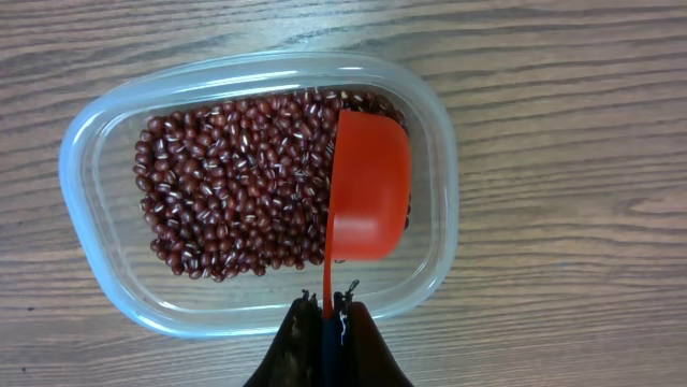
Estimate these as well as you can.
Question: depth from camera for pixel column 587, row 304
[a] 24.9 cm
[b] 8.5 cm
[c] 42.7 cm
[d] 14.5 cm
Answer: [a] 24.9 cm

Question: For this image, is the camera closer to pixel column 452, row 94 or not, when compared with pixel column 636, row 363?
[a] No
[b] Yes
Answer: [b] Yes

Question: Depth to pixel column 532, row 177, please.
[a] 71.5 cm
[b] 21.7 cm
[c] 39.4 cm
[d] 129.7 cm
Answer: [b] 21.7 cm

Question: Estimate how far from the lens pixel column 395, row 272 is.
[a] 34.0 cm
[b] 16.4 cm
[c] 11.4 cm
[d] 23.6 cm
Answer: [d] 23.6 cm

